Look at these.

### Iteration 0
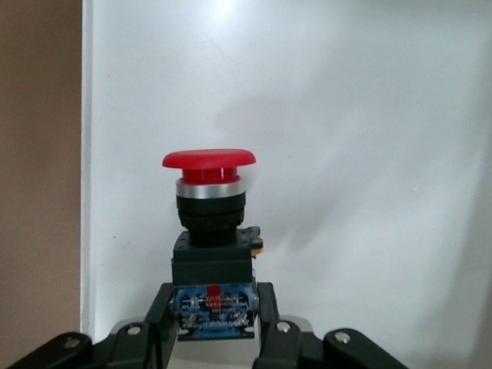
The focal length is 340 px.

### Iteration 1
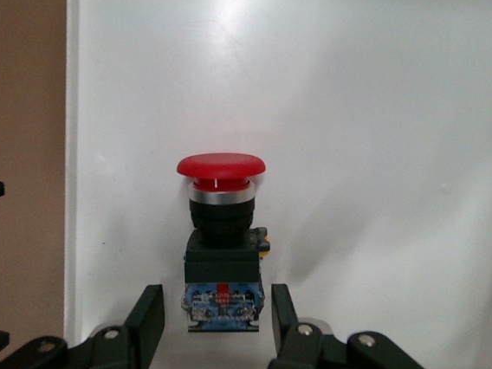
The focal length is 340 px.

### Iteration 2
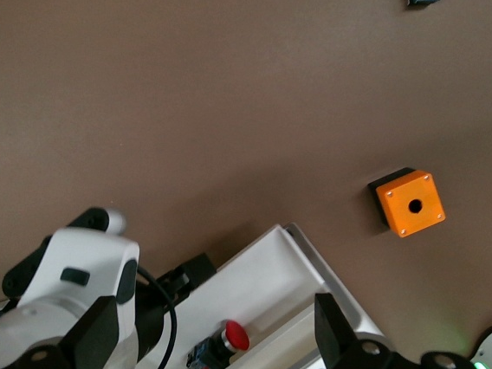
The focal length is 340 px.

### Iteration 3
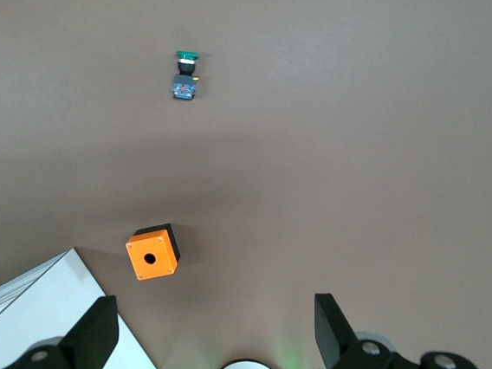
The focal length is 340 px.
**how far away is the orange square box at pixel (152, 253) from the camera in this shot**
Around 61.2cm.

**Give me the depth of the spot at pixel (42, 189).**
Around 65.1cm.

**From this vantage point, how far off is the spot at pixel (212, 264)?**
Around 68.8cm.

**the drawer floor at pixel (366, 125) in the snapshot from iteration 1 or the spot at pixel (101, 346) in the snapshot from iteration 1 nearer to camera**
The spot at pixel (101, 346) in the snapshot from iteration 1.

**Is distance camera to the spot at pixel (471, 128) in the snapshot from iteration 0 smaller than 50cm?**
Yes.

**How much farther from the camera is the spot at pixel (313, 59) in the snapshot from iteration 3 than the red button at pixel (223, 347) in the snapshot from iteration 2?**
15.6cm.

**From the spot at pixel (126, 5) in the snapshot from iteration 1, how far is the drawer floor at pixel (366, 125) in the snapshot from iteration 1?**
Around 12.8cm.

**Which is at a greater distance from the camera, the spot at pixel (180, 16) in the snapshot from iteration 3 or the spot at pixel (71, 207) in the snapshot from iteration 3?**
The spot at pixel (71, 207) in the snapshot from iteration 3.

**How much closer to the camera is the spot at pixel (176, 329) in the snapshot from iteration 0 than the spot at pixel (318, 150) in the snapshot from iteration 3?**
47.1cm.

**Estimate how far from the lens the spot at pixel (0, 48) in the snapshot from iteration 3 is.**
Around 57.9cm.

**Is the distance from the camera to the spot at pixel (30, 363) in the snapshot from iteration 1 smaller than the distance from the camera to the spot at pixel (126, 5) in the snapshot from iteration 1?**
Yes.

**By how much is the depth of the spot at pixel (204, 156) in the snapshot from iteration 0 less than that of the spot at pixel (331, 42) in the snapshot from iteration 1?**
2.5cm.

